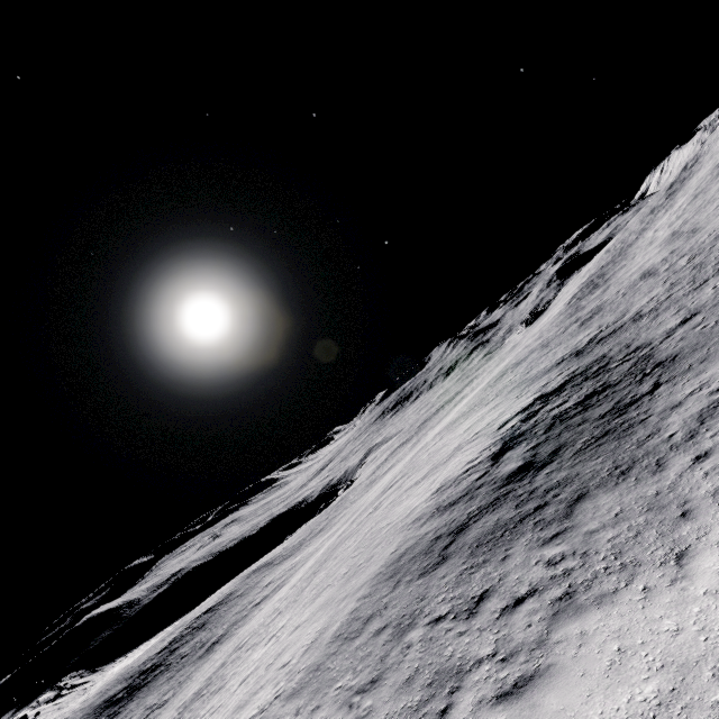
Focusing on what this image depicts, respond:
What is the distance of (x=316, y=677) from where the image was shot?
9695mm

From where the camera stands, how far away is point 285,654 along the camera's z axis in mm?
13609

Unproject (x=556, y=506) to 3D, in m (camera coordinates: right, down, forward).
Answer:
(5.70, 4.24, 10.40)

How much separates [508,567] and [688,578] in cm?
398

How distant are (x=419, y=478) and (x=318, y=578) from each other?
29.3 ft

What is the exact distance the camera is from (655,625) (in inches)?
207

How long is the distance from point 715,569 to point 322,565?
950 inches

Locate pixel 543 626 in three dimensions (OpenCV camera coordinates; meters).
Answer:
(3.37, 4.90, 6.61)

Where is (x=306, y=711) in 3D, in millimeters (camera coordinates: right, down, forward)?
(-1279, 8442, 8617)

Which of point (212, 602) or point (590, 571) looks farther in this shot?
point (212, 602)

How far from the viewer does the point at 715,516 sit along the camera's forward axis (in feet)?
21.6

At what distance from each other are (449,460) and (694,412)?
1374 centimetres

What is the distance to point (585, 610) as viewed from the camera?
637cm

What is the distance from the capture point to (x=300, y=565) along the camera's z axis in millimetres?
44156

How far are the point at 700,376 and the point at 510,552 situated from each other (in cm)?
975

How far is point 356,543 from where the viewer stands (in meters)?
21.9

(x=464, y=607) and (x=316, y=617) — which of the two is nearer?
(x=464, y=607)

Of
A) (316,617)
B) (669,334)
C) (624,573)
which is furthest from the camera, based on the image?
(669,334)

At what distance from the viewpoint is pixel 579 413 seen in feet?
53.8

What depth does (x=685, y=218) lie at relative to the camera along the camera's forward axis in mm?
51844

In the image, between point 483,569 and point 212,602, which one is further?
point 212,602

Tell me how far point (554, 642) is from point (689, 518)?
3.61 metres

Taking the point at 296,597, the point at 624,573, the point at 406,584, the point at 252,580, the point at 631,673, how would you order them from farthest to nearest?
the point at 252,580 > the point at 296,597 > the point at 406,584 > the point at 624,573 > the point at 631,673
